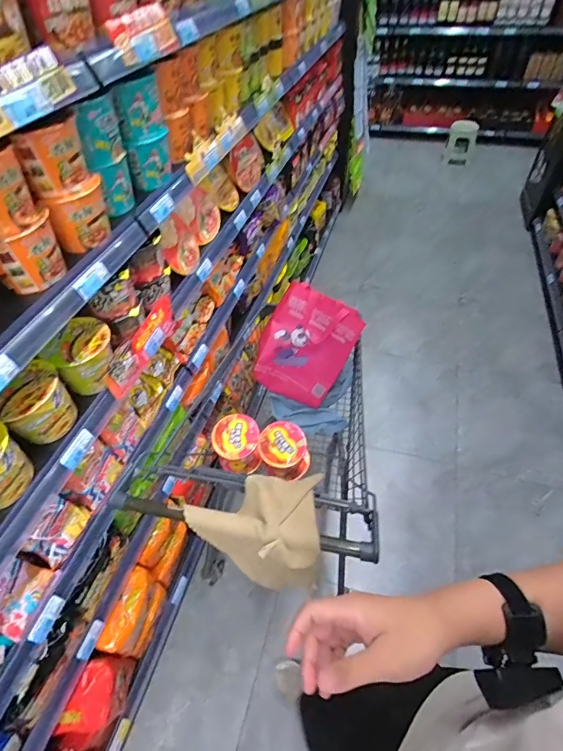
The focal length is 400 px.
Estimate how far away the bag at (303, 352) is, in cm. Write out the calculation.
Edges: (330, 297), (278, 395)
Actual span ≈ 36.0 cm
Apparent span = √((330 - 278)² + (395 - 297)²) = 111 px
Distance = focal length · actual span / apparent span = 400 · 36.0 / 111 = 129.7 cm
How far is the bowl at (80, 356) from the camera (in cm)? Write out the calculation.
Edges: (110, 329), (62, 380)
Actual span ≈ 14.6 cm
Apparent span = √((110 - 62)² + (380 - 329)²) = 70 px
Distance = focal length · actual span / apparent span = 400 · 14.6 / 70 = 83.4 cm
